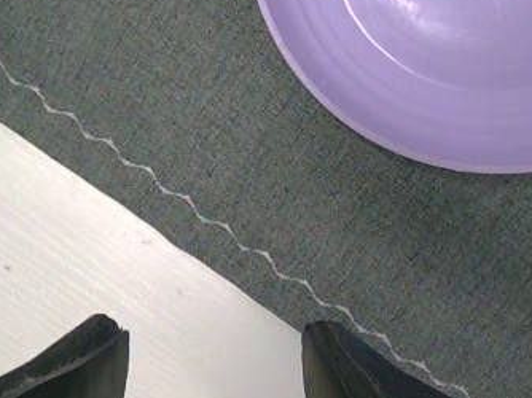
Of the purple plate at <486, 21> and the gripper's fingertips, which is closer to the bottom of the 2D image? The gripper's fingertips
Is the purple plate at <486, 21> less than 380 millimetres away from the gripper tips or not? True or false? True
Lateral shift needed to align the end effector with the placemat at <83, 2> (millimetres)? 60 millimetres left
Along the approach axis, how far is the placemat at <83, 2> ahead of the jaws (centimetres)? Roughly 18.3 centimetres
